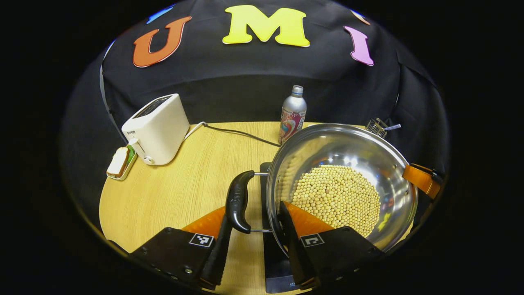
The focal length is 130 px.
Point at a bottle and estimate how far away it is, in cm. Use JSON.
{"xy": [293, 107], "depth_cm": 27.2}
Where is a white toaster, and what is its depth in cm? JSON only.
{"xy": [155, 129], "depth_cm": 23.1}
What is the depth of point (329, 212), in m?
0.162
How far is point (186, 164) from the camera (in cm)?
30.4
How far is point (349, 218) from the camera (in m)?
0.147
